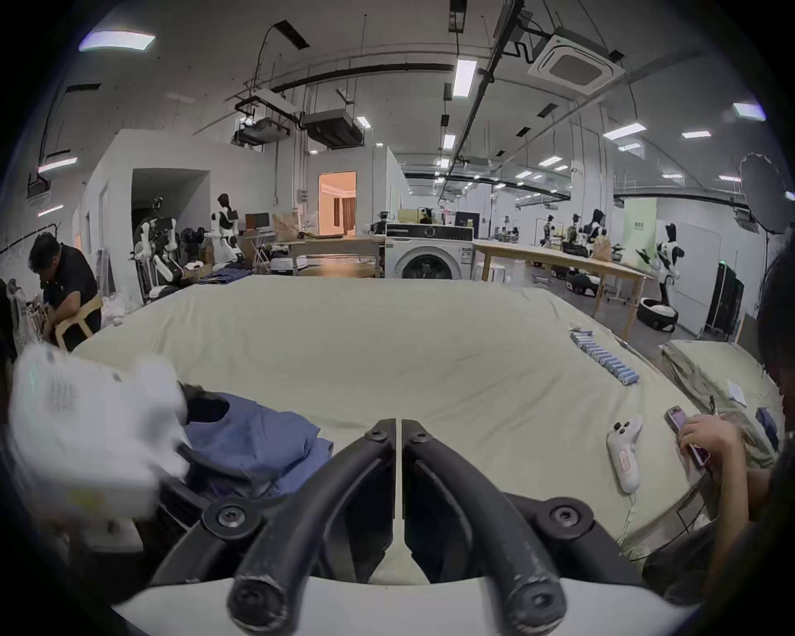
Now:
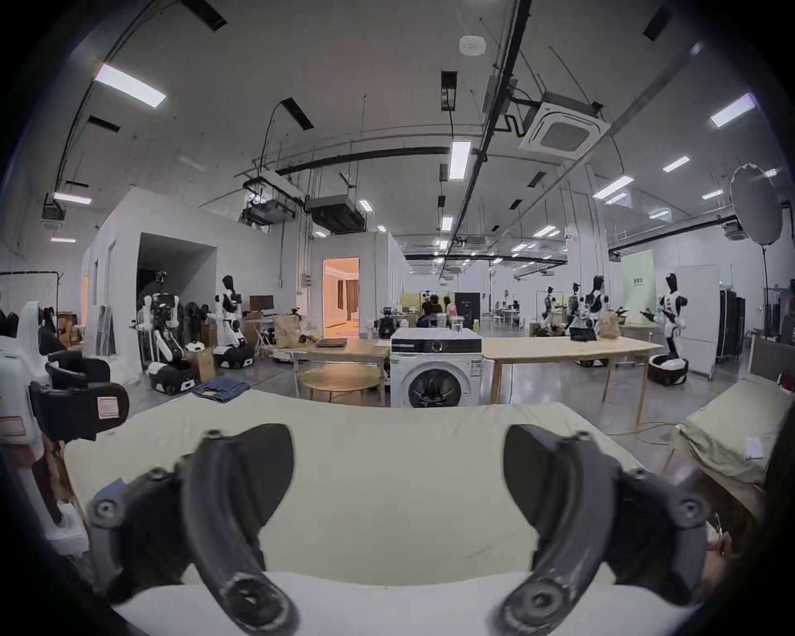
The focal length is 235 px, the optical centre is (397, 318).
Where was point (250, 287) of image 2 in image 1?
[245, 206]
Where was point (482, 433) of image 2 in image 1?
[468, 293]
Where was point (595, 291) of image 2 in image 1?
[594, 222]
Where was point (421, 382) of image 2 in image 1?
[414, 271]
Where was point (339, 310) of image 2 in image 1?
[335, 227]
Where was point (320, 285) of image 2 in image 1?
[316, 200]
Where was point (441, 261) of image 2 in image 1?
[442, 181]
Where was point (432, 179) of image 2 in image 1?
[435, 98]
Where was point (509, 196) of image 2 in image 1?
[517, 123]
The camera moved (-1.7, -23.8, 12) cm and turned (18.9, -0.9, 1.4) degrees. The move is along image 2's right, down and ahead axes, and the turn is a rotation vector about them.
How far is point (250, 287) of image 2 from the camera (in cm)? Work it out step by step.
Match in image 1: (245, 206)
Lens distortion: too large to triangulate
Estimated depth ≈ 504.9 cm
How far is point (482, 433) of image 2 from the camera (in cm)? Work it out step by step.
Match in image 1: (468, 293)
Lens distortion: too large to triangulate
Estimated depth ≈ 78.2 cm
